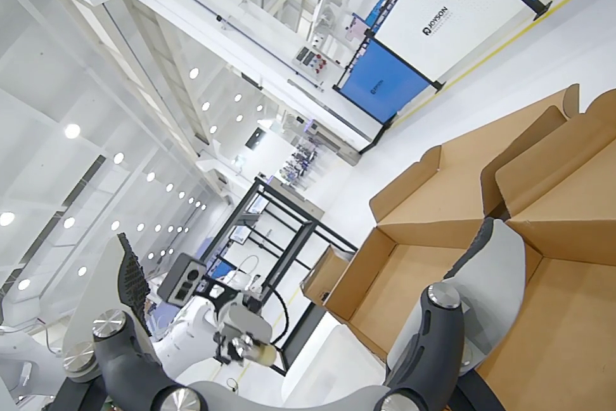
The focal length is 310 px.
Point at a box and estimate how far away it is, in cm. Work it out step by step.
Position in the image: (333, 260)
Opposite edges: (308, 298), (340, 250)
Size in the image = sqrt((340 - 308)**2 + (298 - 250)**2) = 58 px
Real size ~ 29.5 cm
Depth = focal length * real size / size in the image = 310 * 29.5 / 58 = 157.7 cm
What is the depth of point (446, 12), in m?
3.05
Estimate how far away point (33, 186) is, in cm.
335.1
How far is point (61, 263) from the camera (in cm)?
440.6
